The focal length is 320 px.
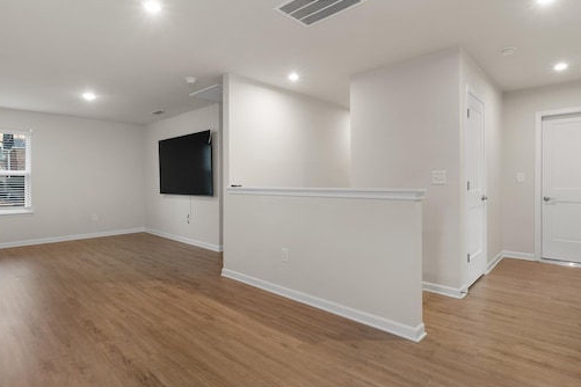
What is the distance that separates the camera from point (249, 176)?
164 inches

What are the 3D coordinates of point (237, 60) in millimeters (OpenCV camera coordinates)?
(-600, -1484, 3497)

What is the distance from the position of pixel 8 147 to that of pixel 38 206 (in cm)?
118

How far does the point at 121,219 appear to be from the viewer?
7.12 meters

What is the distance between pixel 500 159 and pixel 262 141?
3.50m

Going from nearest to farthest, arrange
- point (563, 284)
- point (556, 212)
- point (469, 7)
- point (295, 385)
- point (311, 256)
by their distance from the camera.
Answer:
point (295, 385) < point (469, 7) < point (311, 256) < point (563, 284) < point (556, 212)

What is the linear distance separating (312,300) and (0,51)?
13.1 feet

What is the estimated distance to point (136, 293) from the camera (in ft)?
11.1

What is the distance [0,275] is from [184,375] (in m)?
3.69

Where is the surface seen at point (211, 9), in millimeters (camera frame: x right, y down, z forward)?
(-618, -1435, 2426)

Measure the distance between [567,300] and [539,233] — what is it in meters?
1.72

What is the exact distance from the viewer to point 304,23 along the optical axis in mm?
2678

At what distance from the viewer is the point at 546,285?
3615mm

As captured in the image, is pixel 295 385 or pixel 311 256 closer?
pixel 295 385

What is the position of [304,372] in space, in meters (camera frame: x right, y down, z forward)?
(0.08, 1.10, 2.01)

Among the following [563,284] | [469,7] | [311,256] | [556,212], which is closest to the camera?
[469,7]

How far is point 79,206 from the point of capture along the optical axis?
6466 mm

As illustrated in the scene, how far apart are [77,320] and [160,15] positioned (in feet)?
8.69

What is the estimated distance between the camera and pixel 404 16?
2.57m

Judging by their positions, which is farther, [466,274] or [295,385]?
[466,274]

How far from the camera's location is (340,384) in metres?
1.91

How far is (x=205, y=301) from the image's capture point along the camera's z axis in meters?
3.17

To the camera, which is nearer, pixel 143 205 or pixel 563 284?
pixel 563 284
